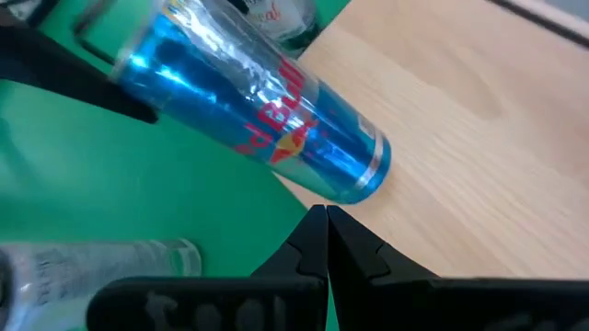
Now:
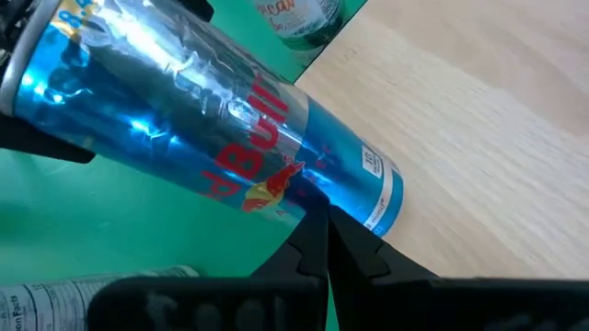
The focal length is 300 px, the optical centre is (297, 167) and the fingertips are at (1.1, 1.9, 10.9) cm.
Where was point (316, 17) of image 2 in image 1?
[297, 26]
